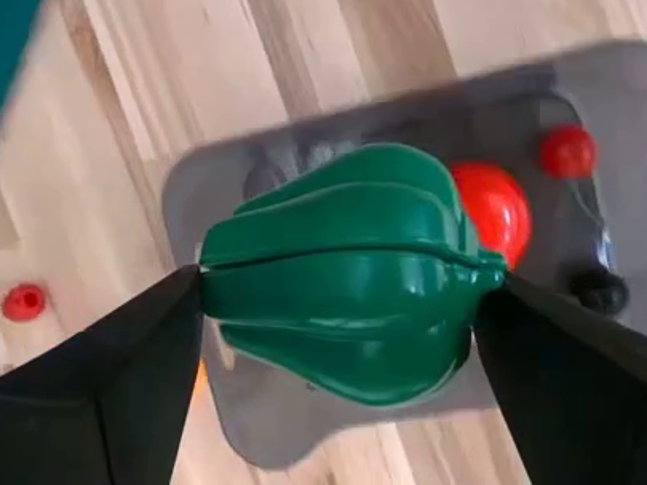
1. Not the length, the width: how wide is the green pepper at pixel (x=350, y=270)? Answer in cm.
5 cm.
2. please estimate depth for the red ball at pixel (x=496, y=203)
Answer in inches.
9 in.
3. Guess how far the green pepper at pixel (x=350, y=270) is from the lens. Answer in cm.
9 cm.
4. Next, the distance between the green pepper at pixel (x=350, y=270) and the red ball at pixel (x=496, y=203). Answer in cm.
15 cm.
